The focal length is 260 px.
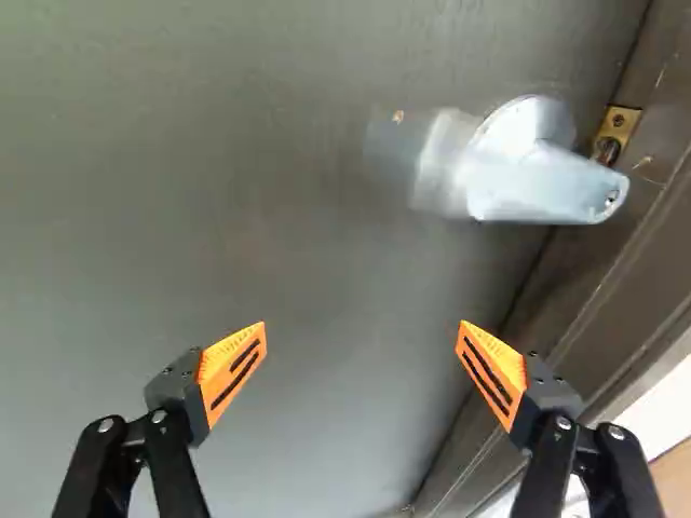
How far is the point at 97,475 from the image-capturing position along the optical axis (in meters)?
0.082

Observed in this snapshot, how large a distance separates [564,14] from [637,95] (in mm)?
74

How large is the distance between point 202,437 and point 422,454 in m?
0.454

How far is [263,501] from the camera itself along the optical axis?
1.309ft

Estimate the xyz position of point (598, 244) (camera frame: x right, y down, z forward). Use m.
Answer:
(0.181, -0.020, 0.189)

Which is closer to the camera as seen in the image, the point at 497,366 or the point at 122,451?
the point at 122,451

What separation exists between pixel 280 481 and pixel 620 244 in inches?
18.72

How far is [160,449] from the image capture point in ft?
0.301

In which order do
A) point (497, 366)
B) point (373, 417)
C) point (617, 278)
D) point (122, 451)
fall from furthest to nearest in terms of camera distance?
point (373, 417)
point (617, 278)
point (497, 366)
point (122, 451)

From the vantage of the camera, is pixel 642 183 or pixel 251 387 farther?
pixel 251 387

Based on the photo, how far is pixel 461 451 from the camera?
1.378 ft

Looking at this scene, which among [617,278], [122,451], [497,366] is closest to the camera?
[122,451]

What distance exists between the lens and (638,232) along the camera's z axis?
16.6cm

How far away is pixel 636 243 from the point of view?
169 mm

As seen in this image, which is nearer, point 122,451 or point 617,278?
point 122,451

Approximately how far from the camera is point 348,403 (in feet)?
0.933

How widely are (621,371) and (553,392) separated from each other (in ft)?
0.479

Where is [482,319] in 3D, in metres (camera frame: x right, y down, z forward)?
(0.129, 0.050, 0.262)

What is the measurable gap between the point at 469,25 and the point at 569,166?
92 millimetres

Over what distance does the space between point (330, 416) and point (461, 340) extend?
7.45 inches

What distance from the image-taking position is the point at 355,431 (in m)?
0.328

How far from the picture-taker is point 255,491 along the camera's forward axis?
0.367 meters

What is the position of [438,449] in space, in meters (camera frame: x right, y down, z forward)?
(0.150, 0.321, 0.460)
